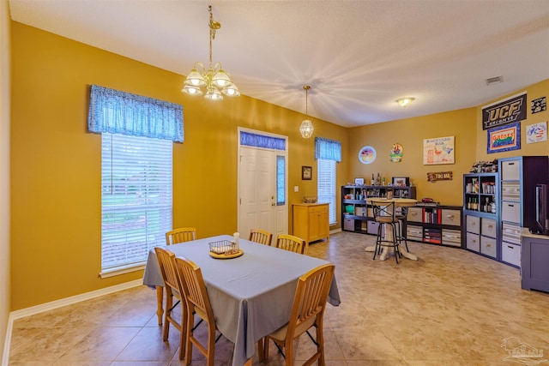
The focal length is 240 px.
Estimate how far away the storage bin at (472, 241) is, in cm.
473.4
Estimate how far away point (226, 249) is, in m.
2.168
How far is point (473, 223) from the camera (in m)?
4.734
